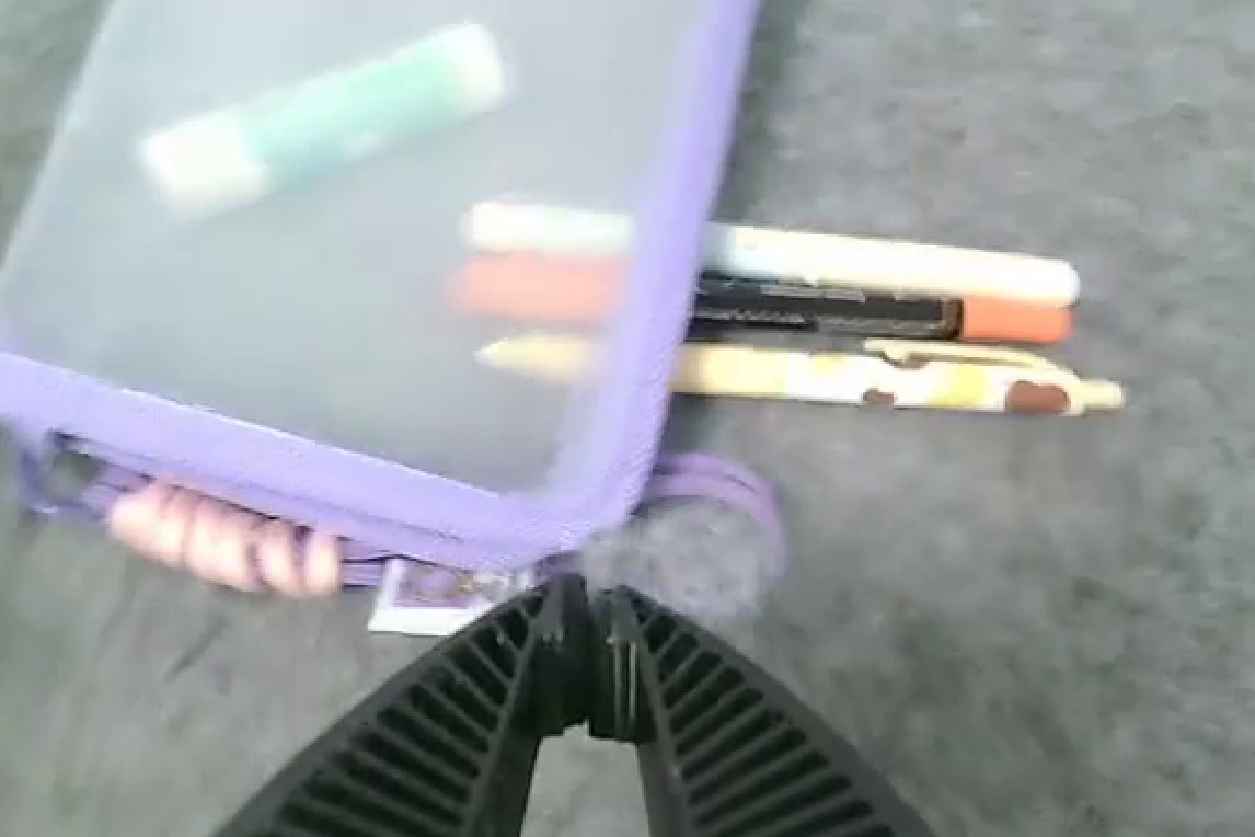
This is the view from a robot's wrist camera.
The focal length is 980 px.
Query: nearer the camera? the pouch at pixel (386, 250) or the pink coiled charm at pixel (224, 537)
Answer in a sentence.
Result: Out of the pouch at pixel (386, 250) and the pink coiled charm at pixel (224, 537), closest to the camera is the pink coiled charm.
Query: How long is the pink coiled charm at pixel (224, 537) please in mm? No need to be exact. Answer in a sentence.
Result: At full length, the pink coiled charm at pixel (224, 537) measures close to 49 mm.
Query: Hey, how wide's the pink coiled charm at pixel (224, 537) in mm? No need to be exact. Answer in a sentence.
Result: The real-world width of the pink coiled charm at pixel (224, 537) is close to 16 mm.
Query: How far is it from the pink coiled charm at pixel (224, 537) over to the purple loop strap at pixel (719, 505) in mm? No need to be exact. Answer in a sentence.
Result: The purple loop strap at pixel (719, 505) lies at a distance from the pink coiled charm at pixel (224, 537) of about 102 mm.
